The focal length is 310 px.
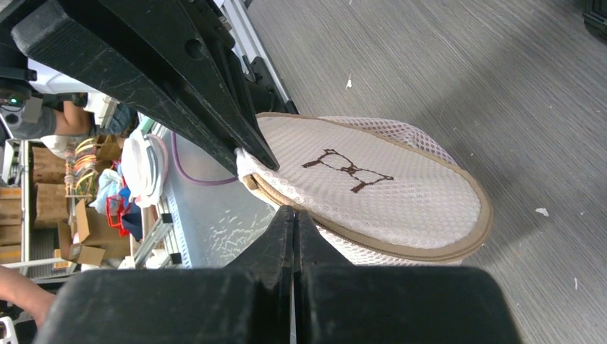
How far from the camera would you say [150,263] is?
2.991 ft

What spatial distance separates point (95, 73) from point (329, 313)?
0.443ft

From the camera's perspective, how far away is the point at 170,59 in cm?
13.2

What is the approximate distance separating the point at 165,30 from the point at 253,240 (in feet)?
1.643

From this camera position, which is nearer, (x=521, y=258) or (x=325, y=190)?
(x=325, y=190)

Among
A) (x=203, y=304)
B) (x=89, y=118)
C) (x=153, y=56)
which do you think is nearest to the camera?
(x=203, y=304)

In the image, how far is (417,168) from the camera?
0.213 meters

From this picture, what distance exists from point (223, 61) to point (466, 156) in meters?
0.285

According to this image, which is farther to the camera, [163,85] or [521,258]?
[521,258]

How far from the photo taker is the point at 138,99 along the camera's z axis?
13.8 centimetres

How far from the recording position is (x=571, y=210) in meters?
0.277

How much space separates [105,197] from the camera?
2.959m

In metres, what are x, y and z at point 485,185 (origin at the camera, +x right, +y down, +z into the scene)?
(0.190, 0.014, 0.326)

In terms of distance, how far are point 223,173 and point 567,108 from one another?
0.567m

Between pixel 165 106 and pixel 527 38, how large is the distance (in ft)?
1.122

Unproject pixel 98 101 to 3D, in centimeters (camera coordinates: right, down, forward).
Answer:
(-82.9, -28.4, 125.2)

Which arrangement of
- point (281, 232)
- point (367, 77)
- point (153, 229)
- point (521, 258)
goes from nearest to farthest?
point (281, 232)
point (521, 258)
point (367, 77)
point (153, 229)

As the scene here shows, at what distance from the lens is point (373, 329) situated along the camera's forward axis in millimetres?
31

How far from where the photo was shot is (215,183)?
69.4 cm

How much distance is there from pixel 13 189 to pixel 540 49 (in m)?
4.494

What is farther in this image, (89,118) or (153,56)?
(89,118)

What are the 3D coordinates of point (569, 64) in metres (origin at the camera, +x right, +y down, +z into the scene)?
(0.241, -0.097, 0.284)

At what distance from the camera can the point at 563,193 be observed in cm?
28.1
